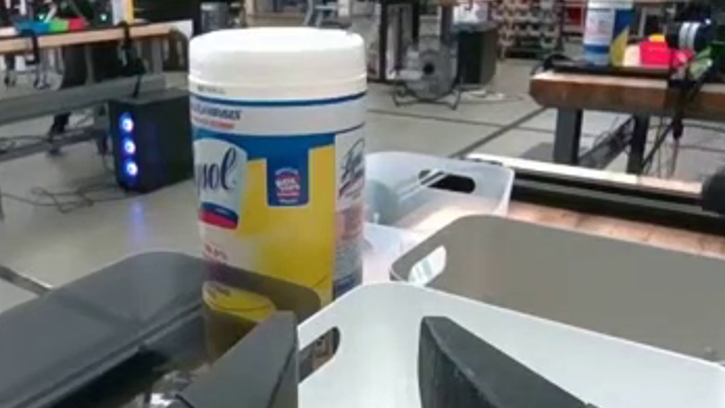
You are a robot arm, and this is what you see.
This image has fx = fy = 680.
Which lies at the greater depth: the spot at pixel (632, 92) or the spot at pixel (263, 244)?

spot at pixel (632, 92)

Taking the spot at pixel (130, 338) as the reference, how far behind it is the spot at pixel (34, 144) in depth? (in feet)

9

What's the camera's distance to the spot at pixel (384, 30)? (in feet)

18

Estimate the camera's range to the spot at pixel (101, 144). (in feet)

13

